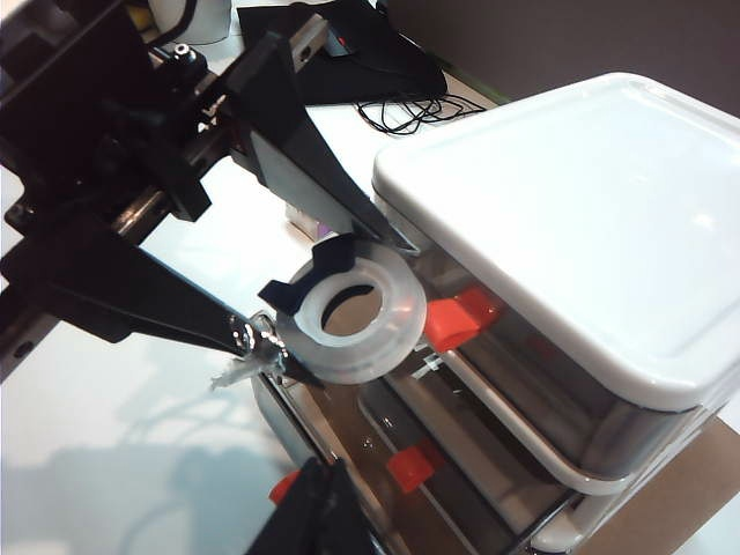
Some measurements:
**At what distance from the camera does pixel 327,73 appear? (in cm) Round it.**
about 79 centimetres

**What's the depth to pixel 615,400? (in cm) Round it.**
about 14 centimetres

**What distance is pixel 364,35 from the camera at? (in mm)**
about 901 millimetres

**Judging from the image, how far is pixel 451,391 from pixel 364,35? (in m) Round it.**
about 0.82 metres

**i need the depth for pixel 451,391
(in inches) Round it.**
about 9 inches

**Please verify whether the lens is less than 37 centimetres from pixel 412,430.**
yes

